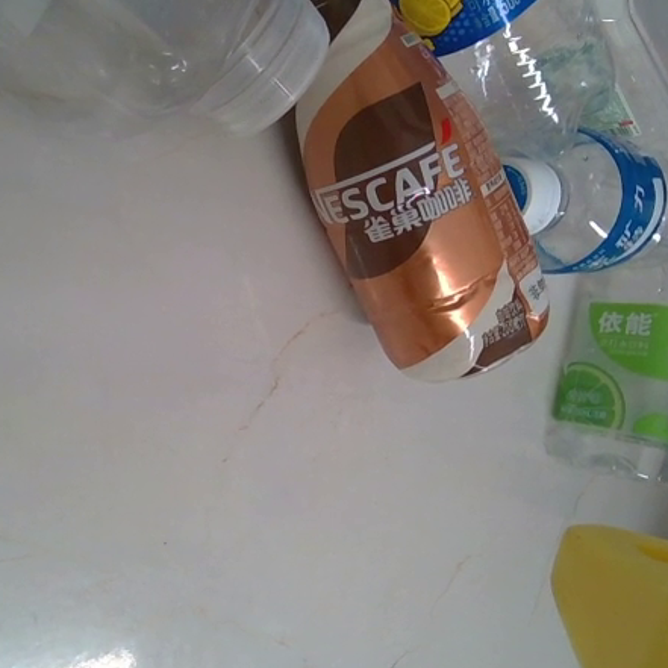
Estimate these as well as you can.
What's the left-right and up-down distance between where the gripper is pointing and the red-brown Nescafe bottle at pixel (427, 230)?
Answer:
0.051 m to the right / 0.024 m up
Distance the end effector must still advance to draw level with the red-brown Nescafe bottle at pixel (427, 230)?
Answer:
roughly 0.101 m
